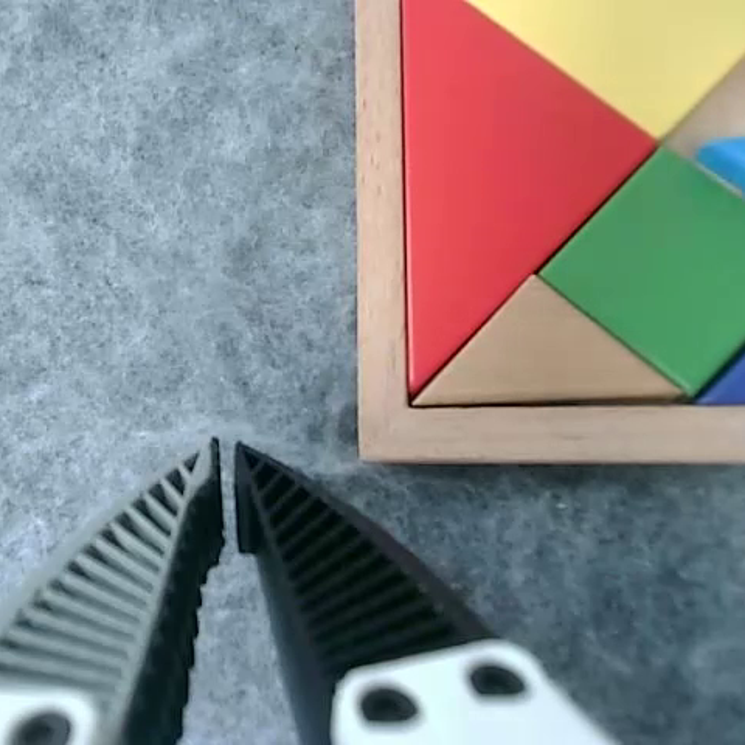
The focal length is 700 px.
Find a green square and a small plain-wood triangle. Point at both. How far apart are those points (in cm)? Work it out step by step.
Green square: pixel (677, 266), depth ≈ 13.1 cm
Small plain-wood triangle: pixel (545, 356), depth ≈ 13.2 cm
Gap across the image ≈ 2.9 cm
Depth gap = 13.2 - 13.1 = 0.1 cm
Straight-line distance = √(gap across the image² + depth gap²) = √(2.9² + 0.1²) = 2.9 cm
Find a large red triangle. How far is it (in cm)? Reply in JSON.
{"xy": [481, 187], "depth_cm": 14.0}
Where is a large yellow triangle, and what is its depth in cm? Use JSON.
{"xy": [635, 48], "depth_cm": 14.1}
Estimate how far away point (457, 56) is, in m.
0.147
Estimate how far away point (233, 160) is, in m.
0.163
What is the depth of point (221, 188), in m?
0.163
